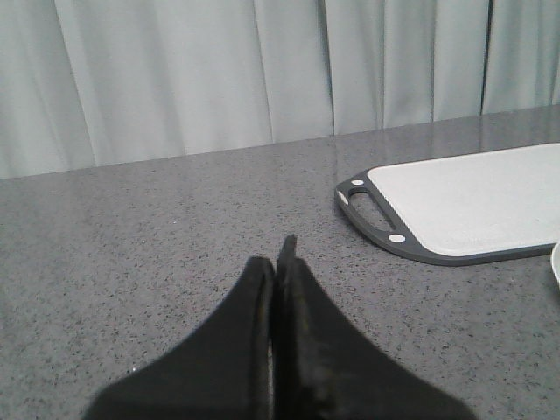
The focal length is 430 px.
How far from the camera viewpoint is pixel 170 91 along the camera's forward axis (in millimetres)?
724

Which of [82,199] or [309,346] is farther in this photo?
[82,199]

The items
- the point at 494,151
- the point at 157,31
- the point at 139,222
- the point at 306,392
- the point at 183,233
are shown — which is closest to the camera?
the point at 306,392

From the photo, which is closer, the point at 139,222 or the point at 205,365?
the point at 205,365

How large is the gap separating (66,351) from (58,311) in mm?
59

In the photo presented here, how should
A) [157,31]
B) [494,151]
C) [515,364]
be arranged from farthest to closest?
1. [157,31]
2. [494,151]
3. [515,364]

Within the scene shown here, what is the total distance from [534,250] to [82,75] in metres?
0.666

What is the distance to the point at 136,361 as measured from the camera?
1.015ft

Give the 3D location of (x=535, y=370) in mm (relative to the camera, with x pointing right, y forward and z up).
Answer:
(158, 268, -112)

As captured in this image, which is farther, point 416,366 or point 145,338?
point 145,338

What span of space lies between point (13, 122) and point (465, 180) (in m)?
0.690

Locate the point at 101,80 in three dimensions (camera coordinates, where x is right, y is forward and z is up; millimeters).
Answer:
(-291, 699, 178)

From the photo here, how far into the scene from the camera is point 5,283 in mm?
424

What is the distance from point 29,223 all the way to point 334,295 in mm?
423

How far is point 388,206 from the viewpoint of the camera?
1.574 feet

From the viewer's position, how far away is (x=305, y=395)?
0.217ft

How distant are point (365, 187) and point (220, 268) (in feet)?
0.722

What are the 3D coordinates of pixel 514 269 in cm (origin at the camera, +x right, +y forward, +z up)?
(19.7, 36.4, -6.7)

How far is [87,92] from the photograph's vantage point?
0.703m

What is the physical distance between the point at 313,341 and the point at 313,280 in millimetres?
29

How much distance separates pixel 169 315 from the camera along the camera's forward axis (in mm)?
353

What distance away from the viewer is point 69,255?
466mm

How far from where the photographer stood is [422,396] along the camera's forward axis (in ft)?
0.197
